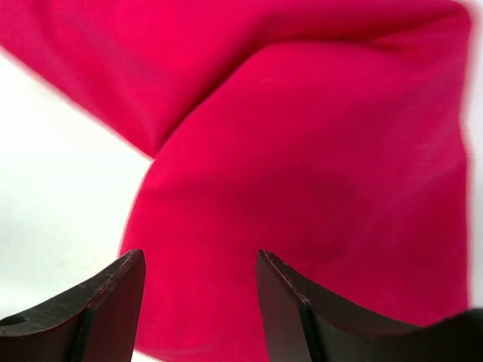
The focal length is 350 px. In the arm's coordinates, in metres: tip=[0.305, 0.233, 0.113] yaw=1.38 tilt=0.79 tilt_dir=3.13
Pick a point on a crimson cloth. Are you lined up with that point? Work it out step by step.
Crimson cloth: pixel (296, 122)
Spot straight below the gripper: (222, 230)
Error right in the picture: about 0.044 m
Error up in the picture: about 0.066 m
Picture right, in the arm's axes = (cos(yaw), sin(yaw)) = (cos(1.38), sin(1.38)) = (0.190, 0.982)
Picture up, in the arm's axes = (-sin(yaw), cos(yaw)) = (-0.982, 0.190)
Move = error right * picture right + error up * picture up = 0.044 * (0.190, 0.982) + 0.066 * (-0.982, 0.190) = (-0.056, 0.056) m
Target = tip + move = (0.305, 0.233) + (-0.056, 0.056) = (0.249, 0.289) m
Length of the move = sqrt((-0.056)^2 + 0.056^2) = 0.079 m
Lined up (within 0.02 m)? 0.079 >= 0.02, so no
